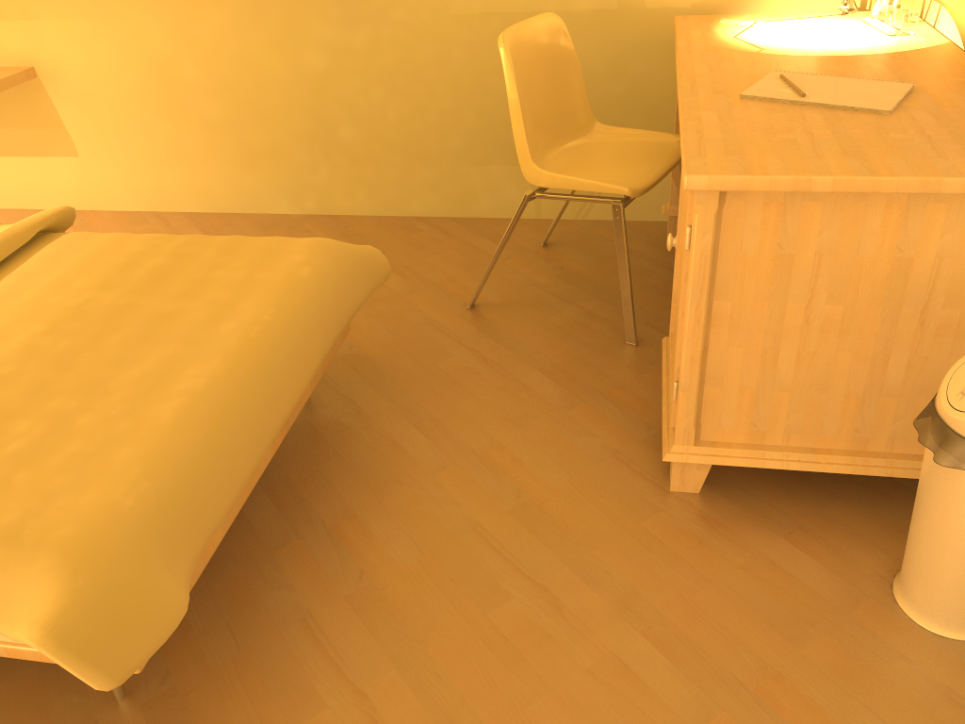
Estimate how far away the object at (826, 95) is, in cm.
177.0
